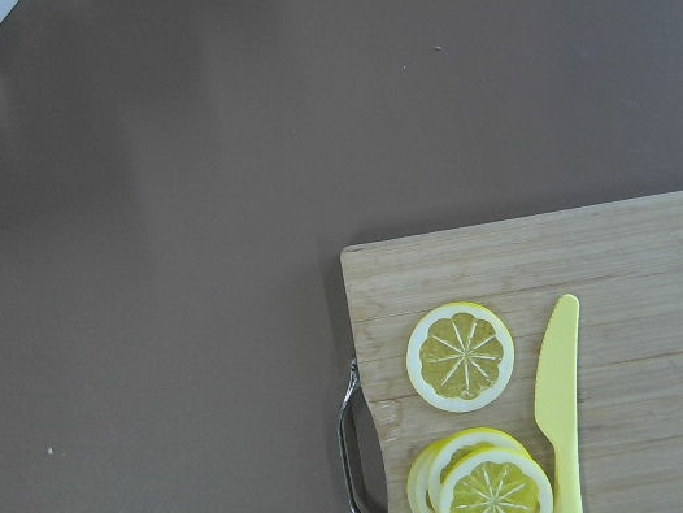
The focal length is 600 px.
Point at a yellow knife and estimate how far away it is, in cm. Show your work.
Position in the image: (557, 357)
Edges: (535, 404), (575, 403)
Apparent span = sqrt((575 - 535)^2 + (404 - 403)^2) = 40 px
Physical span ≈ 2.1 cm
Distance from the camera = focal length * physical span / apparent span = 600 * 2.1 / 40 = 31.5 cm
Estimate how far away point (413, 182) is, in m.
0.346
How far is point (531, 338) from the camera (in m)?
0.329
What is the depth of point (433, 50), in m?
0.347
